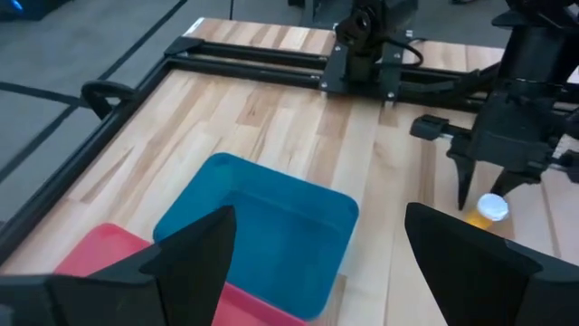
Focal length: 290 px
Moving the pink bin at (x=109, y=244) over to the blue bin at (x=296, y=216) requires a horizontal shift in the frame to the right.
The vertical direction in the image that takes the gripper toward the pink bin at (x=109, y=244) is down.
